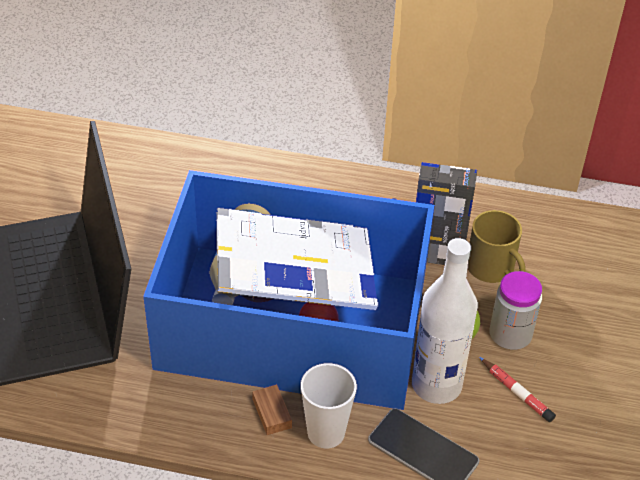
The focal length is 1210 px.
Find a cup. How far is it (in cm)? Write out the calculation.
Pixel: (327, 392)
Endpoints: (328, 363), (328, 447)
Span in pixels = 447 - 363 = 84 px
Real span ≈ 12.5 cm
Distance = focal length · real span / span in pixels = 1210 · 12.5 / 84 = 180.1 cm
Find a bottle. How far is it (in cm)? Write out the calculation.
Pixel: (445, 330)
Endpoints: (420, 316), (473, 325)
Span in pixels = √((473 - 420)² + (325 - 316)²) = 54 px
Real span ≈ 7.3 cm
Distance = focal length · real span / span in pixels = 1210 · 7.3 / 54 = 163.6 cm
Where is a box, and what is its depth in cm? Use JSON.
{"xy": [447, 204], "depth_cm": 187.1}
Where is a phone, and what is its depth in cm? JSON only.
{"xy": [422, 448], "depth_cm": 172.2}
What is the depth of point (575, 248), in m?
2.006
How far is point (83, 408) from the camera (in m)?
1.764
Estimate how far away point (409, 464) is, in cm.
170.4
